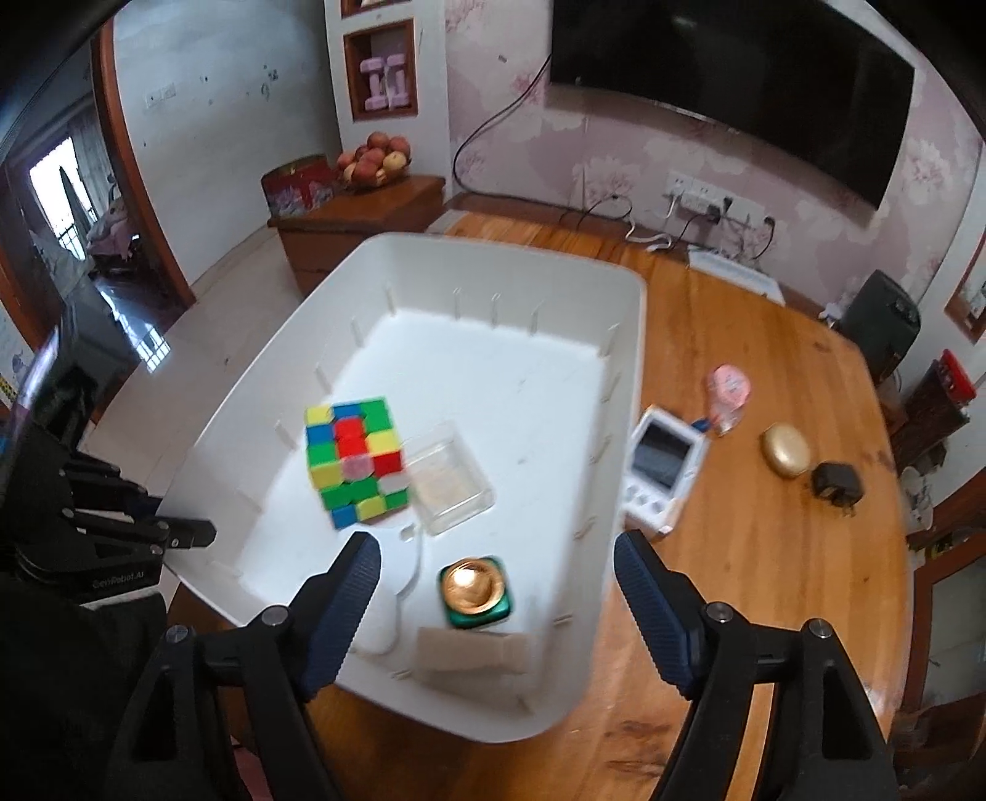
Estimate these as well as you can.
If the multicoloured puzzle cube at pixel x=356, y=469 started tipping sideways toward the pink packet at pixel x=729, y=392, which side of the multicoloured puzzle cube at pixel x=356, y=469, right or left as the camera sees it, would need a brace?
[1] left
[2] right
[2]
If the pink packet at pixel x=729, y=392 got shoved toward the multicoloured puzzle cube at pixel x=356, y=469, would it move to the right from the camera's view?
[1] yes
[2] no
[2]
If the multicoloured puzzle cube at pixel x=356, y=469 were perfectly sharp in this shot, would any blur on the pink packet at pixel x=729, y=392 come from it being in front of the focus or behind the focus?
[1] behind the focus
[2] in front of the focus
[1]
